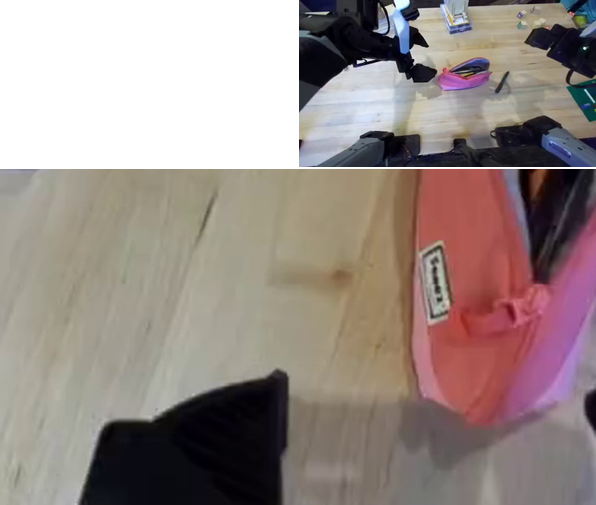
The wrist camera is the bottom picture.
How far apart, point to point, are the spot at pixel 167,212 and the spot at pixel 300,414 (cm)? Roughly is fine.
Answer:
14 centimetres
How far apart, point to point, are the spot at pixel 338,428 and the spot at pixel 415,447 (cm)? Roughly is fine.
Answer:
4 centimetres
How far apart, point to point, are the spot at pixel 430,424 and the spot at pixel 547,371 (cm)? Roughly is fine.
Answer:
7 centimetres
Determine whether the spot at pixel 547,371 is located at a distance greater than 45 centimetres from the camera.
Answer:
No
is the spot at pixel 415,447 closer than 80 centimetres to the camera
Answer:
Yes
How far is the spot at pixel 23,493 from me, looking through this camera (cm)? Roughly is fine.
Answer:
36 centimetres
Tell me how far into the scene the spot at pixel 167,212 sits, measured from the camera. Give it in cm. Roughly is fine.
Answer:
39 centimetres
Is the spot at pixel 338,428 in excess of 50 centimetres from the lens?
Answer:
No
